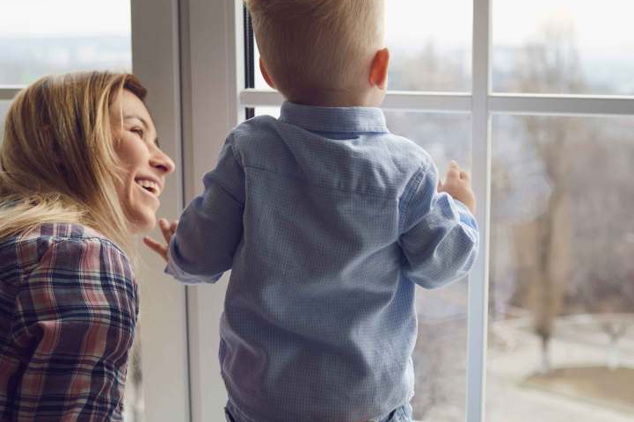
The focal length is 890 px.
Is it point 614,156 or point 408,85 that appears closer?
point 408,85

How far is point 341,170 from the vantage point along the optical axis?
0.90 meters

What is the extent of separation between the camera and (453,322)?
125 centimetres

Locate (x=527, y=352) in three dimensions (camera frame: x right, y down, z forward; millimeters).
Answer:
(533, 360, 2252)

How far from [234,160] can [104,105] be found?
18 centimetres

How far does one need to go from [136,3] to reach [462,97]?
0.47 m

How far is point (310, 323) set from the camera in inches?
36.0

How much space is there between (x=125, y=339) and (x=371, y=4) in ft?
1.34

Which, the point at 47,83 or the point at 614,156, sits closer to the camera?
the point at 47,83

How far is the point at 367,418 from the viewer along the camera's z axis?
934 millimetres

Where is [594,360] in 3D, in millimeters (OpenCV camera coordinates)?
(707, 381, 2255)

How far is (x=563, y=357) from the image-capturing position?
227 cm

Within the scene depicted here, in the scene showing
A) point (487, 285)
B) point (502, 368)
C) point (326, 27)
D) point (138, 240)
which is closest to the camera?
point (326, 27)

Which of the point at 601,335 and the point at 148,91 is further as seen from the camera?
the point at 601,335

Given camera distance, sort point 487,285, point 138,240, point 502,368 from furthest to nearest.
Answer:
point 502,368 → point 138,240 → point 487,285

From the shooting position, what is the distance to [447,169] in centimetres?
106

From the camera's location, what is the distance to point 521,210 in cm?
137

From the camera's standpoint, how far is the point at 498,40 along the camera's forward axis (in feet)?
3.70

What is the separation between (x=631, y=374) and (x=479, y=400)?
1.25 m

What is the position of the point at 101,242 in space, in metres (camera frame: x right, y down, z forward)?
(-0.21, 0.03, 0.88)

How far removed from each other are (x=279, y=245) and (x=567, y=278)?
1612 millimetres

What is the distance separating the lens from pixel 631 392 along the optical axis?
6.96 ft

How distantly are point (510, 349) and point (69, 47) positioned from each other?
117 centimetres
